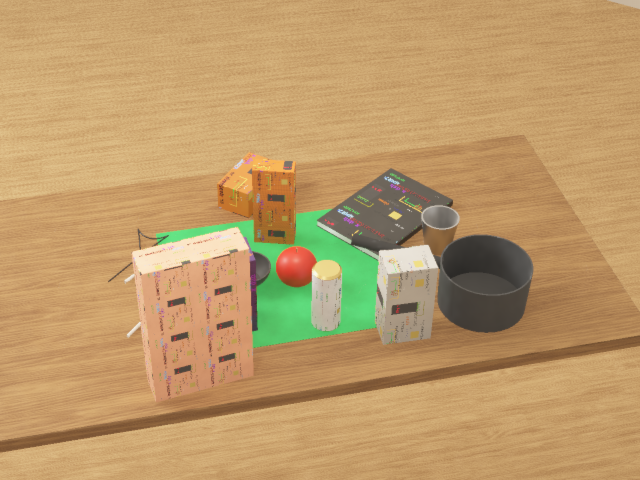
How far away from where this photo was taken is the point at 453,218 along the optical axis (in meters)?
2.176

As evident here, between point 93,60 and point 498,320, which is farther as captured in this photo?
point 93,60

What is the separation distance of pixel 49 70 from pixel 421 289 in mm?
2593

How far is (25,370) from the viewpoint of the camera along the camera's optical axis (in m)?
1.930

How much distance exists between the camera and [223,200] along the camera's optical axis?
2.268m

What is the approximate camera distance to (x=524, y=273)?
2.063 m

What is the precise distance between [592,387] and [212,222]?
1239 millimetres

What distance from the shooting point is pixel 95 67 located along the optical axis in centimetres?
413.3

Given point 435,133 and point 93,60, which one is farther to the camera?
point 93,60

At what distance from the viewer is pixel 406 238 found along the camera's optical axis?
2209mm

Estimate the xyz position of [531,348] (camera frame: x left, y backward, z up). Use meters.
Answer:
(-0.381, -1.989, -0.195)

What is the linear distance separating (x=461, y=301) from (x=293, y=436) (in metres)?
0.945

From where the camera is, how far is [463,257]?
2.108 m

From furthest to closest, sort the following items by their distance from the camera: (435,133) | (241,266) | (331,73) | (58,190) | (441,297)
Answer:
(331,73)
(435,133)
(58,190)
(441,297)
(241,266)

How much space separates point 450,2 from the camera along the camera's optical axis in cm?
456.5

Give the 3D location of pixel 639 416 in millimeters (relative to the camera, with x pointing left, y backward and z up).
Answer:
(-827, -2856, -457)

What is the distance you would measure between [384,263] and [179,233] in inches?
20.14
